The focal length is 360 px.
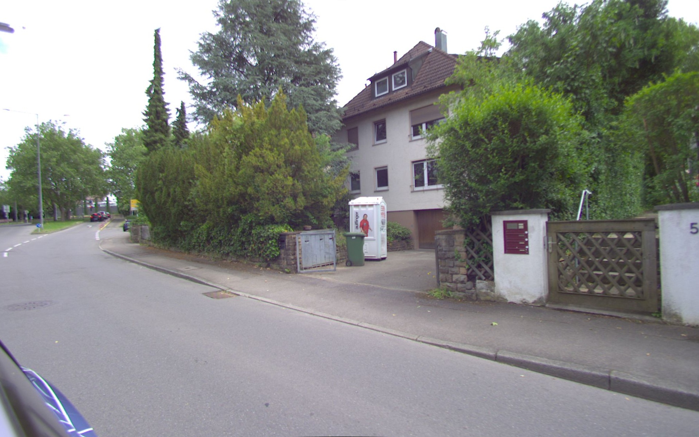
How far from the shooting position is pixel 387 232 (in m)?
13.3

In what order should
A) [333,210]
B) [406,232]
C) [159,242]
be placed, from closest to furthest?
[333,210] < [159,242] < [406,232]

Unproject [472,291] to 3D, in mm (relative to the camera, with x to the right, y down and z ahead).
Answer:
(2141, 1199, 6046)

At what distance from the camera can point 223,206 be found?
11.3 m

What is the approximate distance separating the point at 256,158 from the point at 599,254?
27.8 feet

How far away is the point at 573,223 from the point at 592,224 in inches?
42.4

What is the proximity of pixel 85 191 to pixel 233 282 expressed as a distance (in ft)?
241

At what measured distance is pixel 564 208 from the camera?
20.7ft

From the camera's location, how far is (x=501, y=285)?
560cm

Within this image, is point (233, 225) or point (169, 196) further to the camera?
point (169, 196)

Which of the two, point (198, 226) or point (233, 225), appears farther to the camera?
point (198, 226)

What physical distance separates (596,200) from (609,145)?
7.22ft

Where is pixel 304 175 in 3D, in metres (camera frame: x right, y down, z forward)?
(-1.17, -1.19, 10.68)

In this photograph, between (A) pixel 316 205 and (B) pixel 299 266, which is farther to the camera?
(A) pixel 316 205

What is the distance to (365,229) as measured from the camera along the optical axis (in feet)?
42.2

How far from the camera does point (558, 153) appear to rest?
503cm

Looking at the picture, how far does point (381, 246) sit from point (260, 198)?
16.3 feet

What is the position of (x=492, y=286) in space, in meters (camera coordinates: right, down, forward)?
(2.36, 1.06, 5.76)

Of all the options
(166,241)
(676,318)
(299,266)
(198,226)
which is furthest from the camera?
(166,241)

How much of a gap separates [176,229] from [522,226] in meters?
12.7

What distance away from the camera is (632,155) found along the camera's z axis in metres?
5.18

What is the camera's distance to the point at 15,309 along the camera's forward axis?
24.7 feet

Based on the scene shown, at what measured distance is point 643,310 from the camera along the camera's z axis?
511 centimetres
